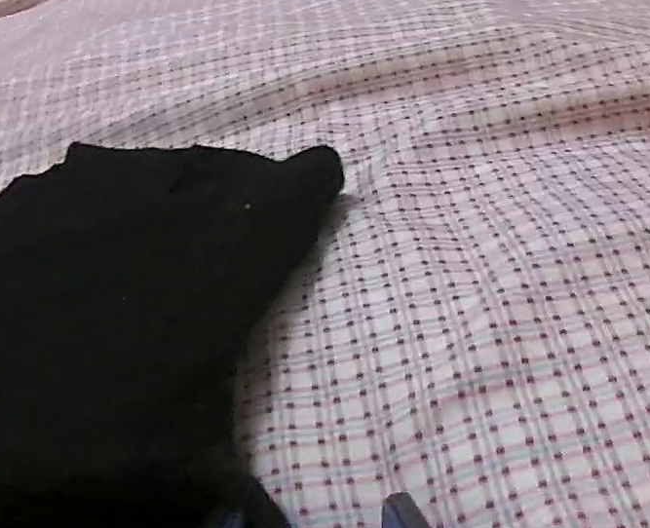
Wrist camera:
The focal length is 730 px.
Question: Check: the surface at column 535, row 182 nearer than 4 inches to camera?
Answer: No.

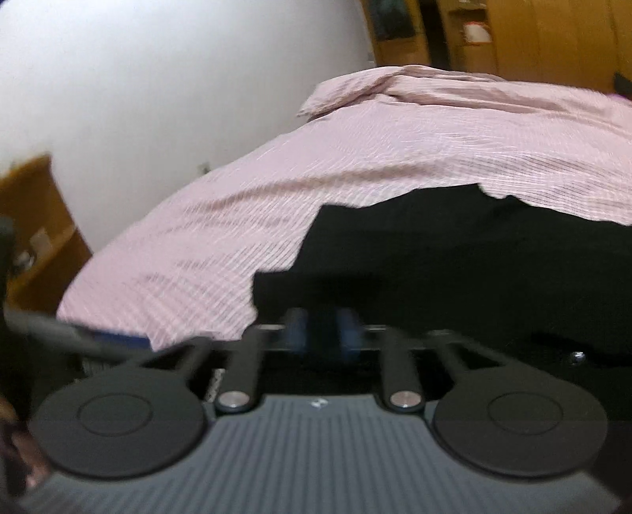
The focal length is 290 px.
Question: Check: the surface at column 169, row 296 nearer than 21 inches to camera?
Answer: Yes.

